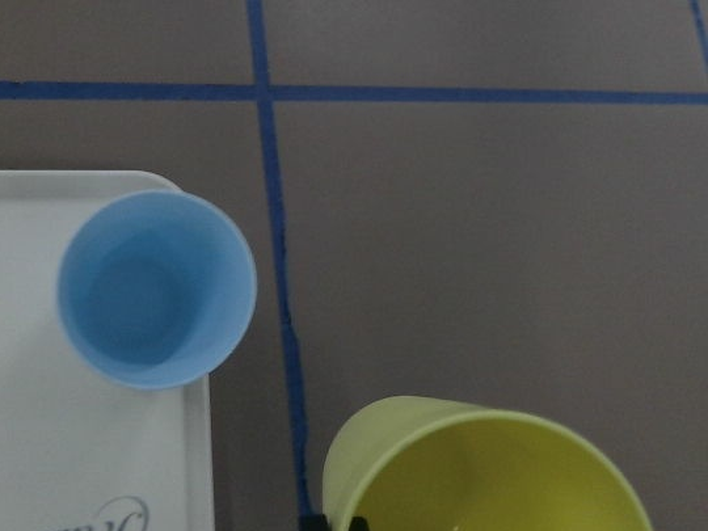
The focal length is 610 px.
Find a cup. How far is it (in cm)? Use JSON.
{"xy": [159, 272], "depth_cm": 30.7}
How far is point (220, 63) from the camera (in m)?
0.354
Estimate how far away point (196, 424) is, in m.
0.301
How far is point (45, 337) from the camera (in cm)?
29.0
